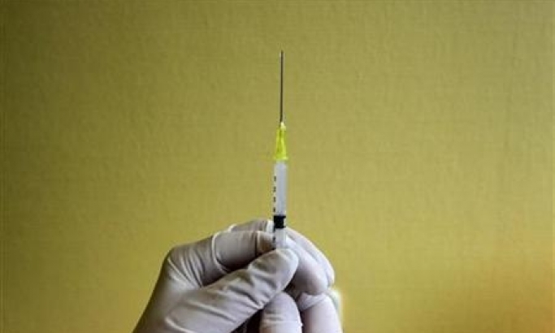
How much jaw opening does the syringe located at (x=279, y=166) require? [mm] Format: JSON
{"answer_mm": 6}
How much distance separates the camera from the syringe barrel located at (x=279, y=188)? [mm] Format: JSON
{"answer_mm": 555}
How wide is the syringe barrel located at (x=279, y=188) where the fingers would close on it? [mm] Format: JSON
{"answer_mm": 7}
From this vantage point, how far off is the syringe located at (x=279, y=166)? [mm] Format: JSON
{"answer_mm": 552}
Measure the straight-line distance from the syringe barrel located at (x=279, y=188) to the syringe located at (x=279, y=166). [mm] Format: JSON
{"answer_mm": 12}
